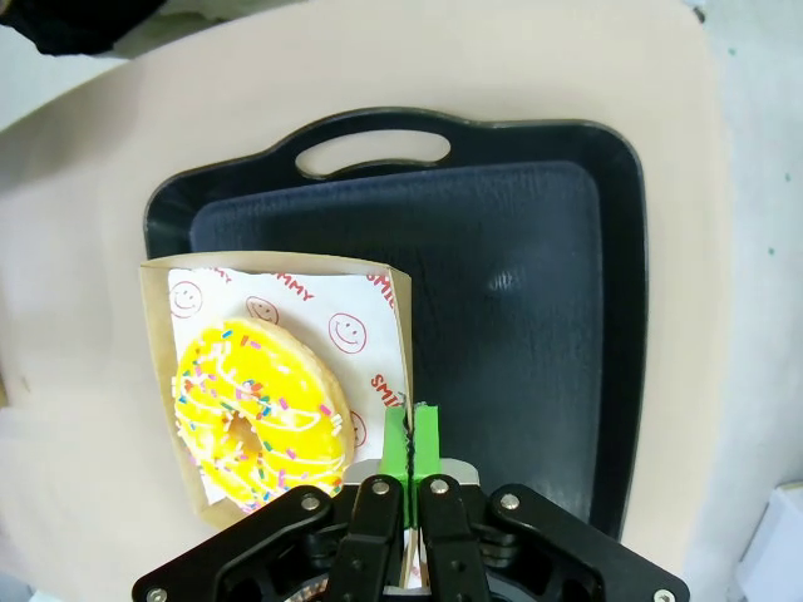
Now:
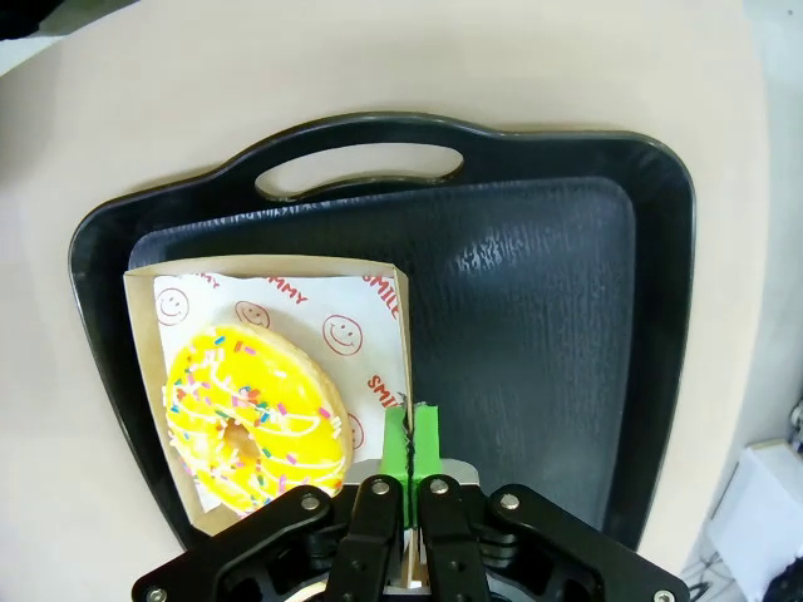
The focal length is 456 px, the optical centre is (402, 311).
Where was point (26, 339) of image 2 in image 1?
[93, 293]
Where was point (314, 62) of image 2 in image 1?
[343, 77]
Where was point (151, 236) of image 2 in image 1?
[211, 205]
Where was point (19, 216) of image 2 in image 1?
[100, 189]
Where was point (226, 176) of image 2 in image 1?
[274, 154]
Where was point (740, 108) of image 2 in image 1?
[696, 104]
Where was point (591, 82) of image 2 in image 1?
[557, 88]
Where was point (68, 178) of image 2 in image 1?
[147, 160]
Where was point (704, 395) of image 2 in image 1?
[685, 366]
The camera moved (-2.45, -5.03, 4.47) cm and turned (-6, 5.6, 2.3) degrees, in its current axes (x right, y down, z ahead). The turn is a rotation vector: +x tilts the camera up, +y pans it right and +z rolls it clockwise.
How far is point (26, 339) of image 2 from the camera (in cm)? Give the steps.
Match in image 1: (93, 293)
Lens distortion: too large to triangulate
Depth: about 21.8 cm
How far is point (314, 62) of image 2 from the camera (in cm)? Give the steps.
Match in image 1: (343, 77)
Lens distortion: too large to triangulate
Depth: about 17.4 cm
